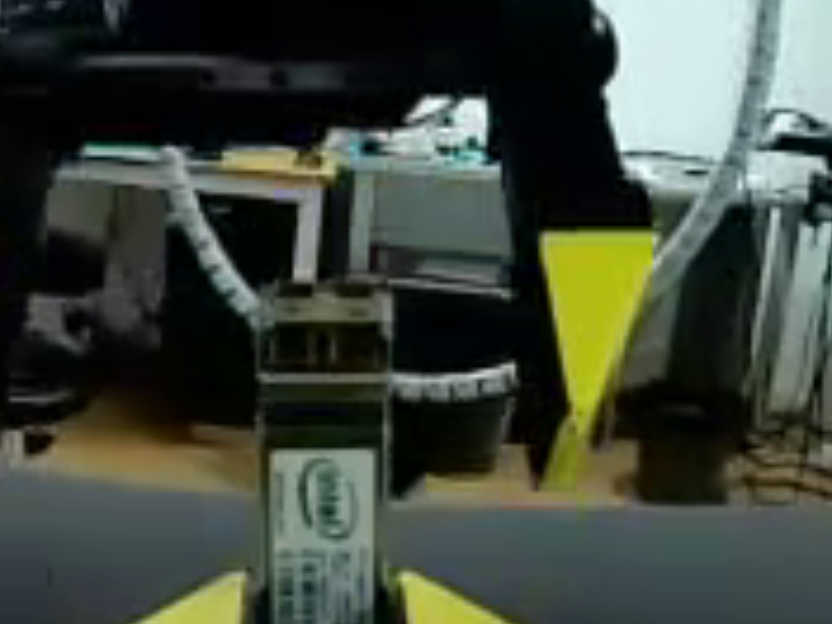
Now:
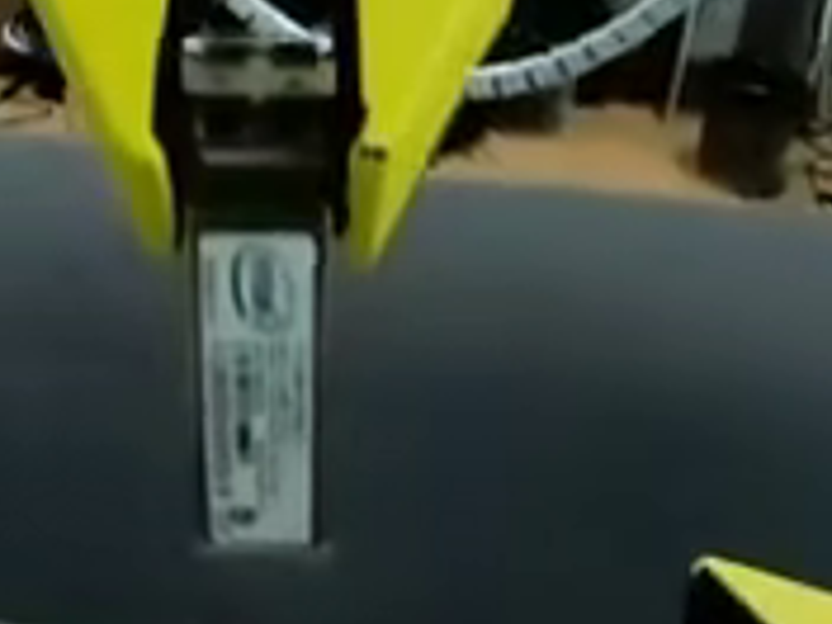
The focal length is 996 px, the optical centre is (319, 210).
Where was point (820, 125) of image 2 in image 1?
[757, 436]
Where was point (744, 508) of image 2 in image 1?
out of view
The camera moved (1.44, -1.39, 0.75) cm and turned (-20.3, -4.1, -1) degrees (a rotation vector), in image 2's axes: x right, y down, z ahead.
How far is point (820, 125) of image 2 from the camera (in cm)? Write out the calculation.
Match in image 1: (757, 436)
Lens distortion: too large to triangulate
Depth ≈ 248.0 cm
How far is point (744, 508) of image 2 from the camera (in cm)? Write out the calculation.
Match in image 1: out of view, so can't triangulate
Depth ≈ 37.4 cm
